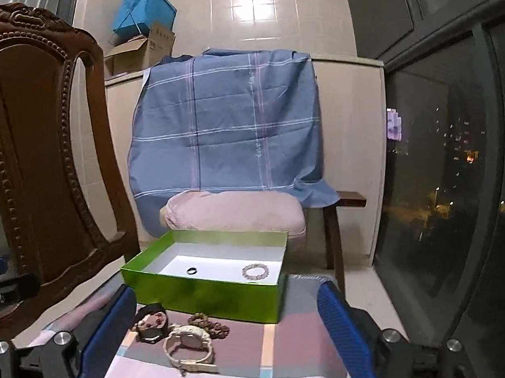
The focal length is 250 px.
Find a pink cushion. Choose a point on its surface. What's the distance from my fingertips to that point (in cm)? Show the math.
Where the fingertips would meet: pixel (230, 287), depth: about 12.9 cm
Pink cushion: pixel (190, 210), depth: about 68.0 cm
Ahead = object depth - fingertip depth = 68.0 - 12.9 = 55.1 cm
Right of the fingertips: about -10.5 cm
Down from the fingertips: about -5.9 cm
Straight-line distance = sqrt(ahead^2 + right^2 + down^2) = sqrt(55.1^2 + (-10.5)^2 + (-5.9)^2) = 56.4 cm
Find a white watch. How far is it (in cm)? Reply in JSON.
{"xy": [188, 336], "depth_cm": 30.3}
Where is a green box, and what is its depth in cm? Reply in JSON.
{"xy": [217, 292], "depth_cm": 35.7}
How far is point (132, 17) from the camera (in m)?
1.078
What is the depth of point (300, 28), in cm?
123.6
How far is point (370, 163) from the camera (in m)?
1.067
